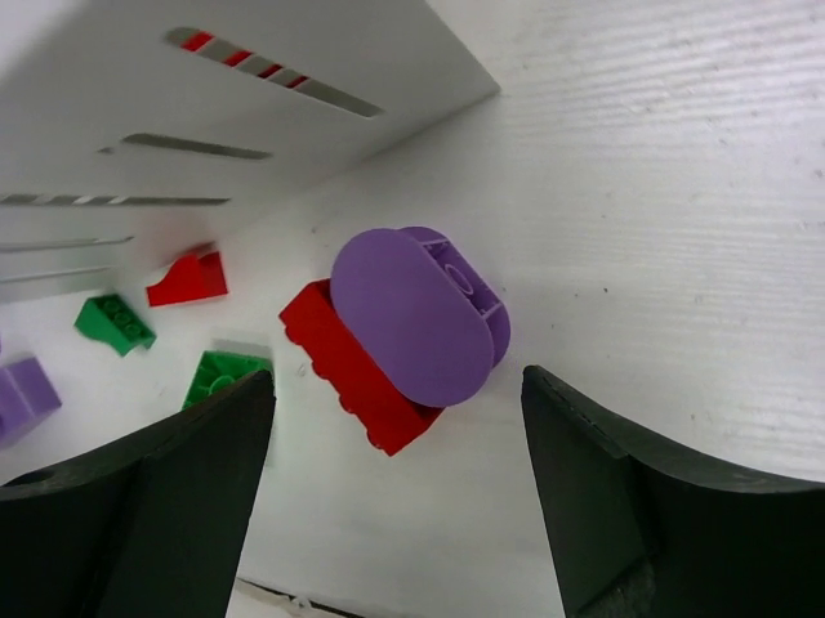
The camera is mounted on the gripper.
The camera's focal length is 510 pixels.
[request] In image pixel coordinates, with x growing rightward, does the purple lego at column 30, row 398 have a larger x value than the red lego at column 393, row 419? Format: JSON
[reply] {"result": "no"}
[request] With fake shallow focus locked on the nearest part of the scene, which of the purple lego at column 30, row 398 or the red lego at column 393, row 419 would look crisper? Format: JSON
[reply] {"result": "the red lego"}
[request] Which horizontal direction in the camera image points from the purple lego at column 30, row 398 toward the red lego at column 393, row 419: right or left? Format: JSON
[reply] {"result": "right"}
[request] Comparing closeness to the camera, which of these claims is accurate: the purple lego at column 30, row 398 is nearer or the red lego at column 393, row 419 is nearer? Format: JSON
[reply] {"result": "the red lego is nearer"}
